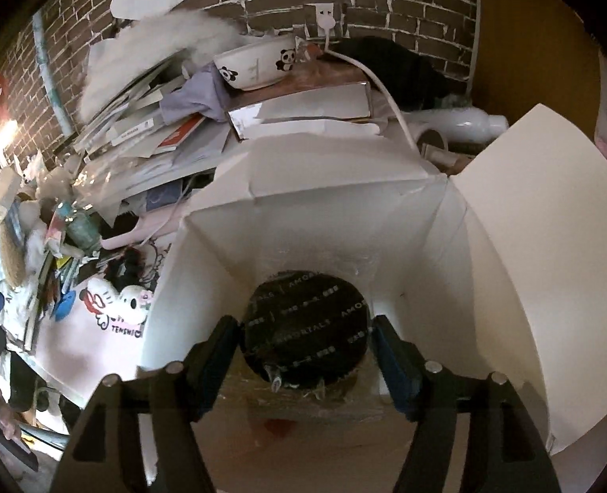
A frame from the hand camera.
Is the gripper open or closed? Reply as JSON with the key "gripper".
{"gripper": "open"}

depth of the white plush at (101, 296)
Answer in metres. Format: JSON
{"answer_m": 0.212}

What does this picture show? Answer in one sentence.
A black gripper reaches into an open white box toward a round black item in clear plastic, with a cluttered desk behind it.

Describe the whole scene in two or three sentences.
An open white box sits in the foreground with a round black item printed with pale lettering inside, and two black gripper fingers are on either side of that item. Behind and to the left is a messy desk with stacked papers and books, a bowl with panda pictures, a fluffy white item and a pink mat with a cartoon design. A brick-patterned wall is at the back, with a white cable running down in front of it.

